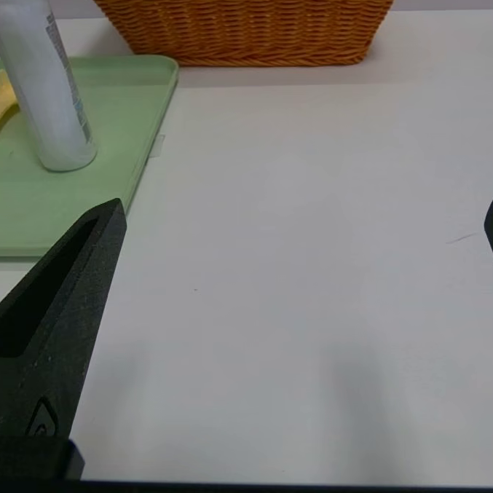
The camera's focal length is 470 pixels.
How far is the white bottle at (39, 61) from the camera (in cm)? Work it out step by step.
True size ≈ 3.5 cm
Edge pixels: (8, 73), (64, 52)
Apparent size = √((64 − 8)² + (73 − 52)²) = 60 px
Depth = focal length × true size ÷ apparent size = 470 × 3.5 ÷ 60 = 27.4 cm
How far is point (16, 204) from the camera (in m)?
0.303
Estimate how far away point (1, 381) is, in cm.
6.7
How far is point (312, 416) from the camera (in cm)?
19.4
